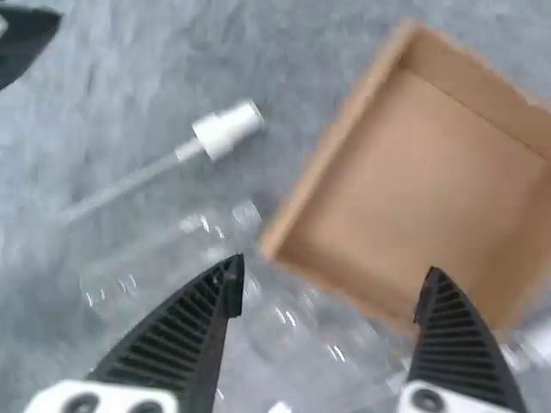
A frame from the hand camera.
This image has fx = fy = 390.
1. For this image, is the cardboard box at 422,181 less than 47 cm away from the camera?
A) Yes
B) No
A
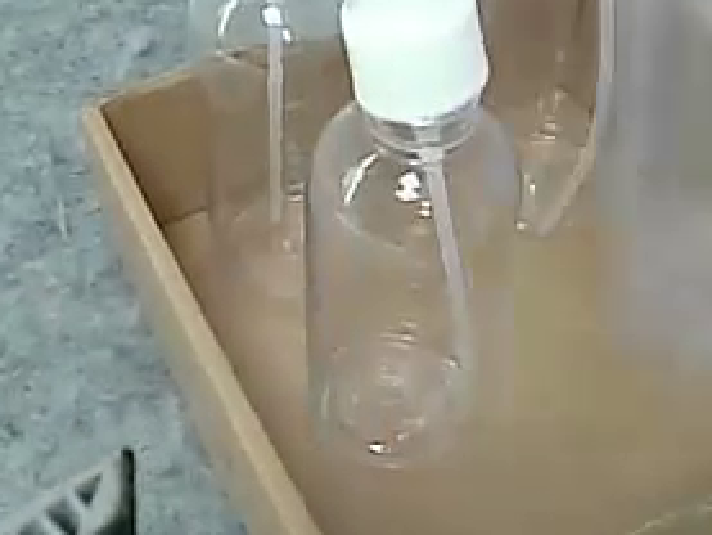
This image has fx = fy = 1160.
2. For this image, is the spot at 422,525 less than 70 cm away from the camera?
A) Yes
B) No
A
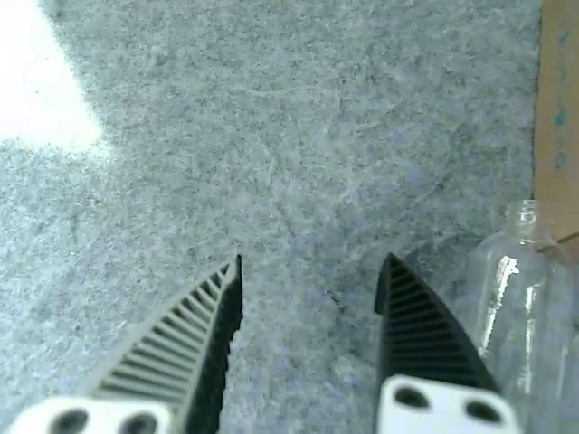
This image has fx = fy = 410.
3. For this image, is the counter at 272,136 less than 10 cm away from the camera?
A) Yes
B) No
B
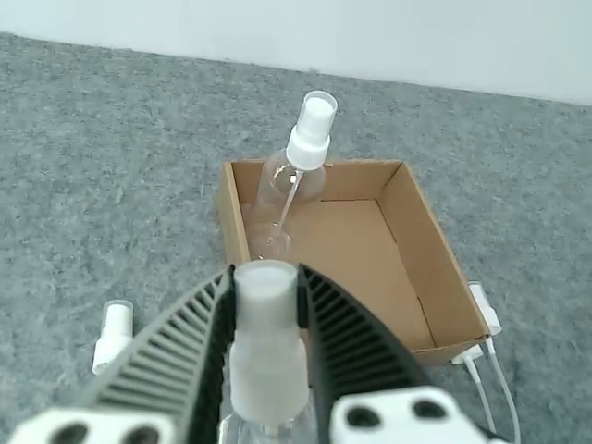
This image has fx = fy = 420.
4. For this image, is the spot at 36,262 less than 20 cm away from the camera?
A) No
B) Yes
A
